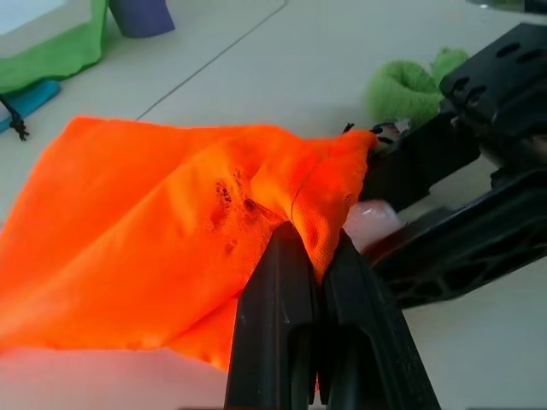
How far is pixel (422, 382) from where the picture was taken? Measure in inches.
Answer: Seen from the camera, pixel (422, 382) lies at a depth of 2.1 inches.
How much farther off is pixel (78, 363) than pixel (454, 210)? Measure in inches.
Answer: Measured from the camera, pixel (78, 363) sits behind pixel (454, 210) by 2.0 inches.
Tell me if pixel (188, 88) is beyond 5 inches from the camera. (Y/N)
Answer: Y
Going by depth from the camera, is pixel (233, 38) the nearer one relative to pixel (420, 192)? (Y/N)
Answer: N
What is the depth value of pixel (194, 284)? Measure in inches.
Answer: Measured from the camera, pixel (194, 284) is 4.8 inches away.
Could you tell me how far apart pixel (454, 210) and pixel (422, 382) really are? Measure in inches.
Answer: The distance from pixel (454, 210) to pixel (422, 382) is 2.1 inches.
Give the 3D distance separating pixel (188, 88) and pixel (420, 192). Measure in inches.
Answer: The distance separating pixel (188, 88) and pixel (420, 192) is roughly 8.6 inches.
